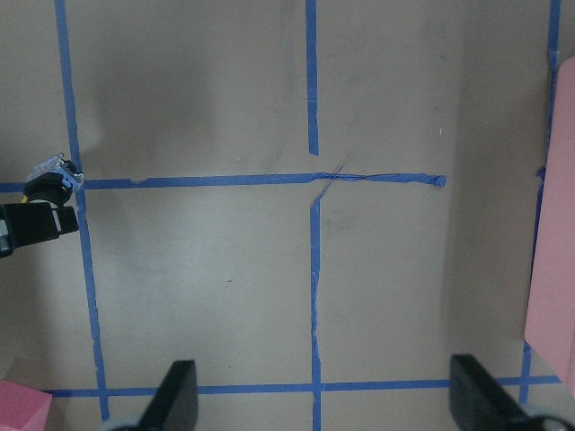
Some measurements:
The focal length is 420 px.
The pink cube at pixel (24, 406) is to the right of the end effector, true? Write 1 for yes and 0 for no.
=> 0
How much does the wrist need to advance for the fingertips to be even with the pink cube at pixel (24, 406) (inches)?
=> 10.8 inches
